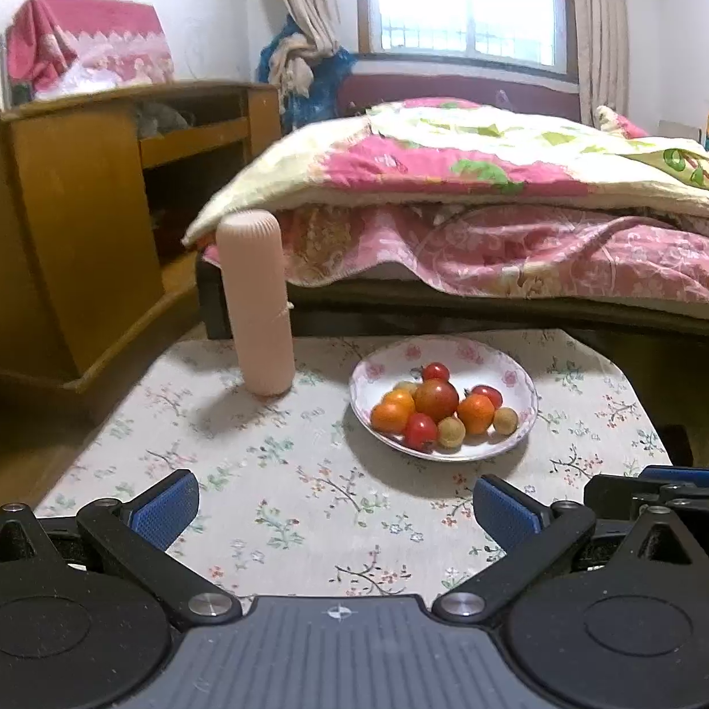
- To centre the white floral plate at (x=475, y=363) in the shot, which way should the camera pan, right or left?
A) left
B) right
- B
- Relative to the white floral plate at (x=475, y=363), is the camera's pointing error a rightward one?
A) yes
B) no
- B
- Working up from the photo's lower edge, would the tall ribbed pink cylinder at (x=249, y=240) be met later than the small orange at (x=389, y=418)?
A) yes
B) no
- A
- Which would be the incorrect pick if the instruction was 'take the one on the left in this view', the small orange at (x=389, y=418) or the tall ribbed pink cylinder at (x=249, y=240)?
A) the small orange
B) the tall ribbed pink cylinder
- A
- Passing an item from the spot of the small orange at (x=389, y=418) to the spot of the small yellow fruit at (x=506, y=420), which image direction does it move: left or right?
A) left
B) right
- B
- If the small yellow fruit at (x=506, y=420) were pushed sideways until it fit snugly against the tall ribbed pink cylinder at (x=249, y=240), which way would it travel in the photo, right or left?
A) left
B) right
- A
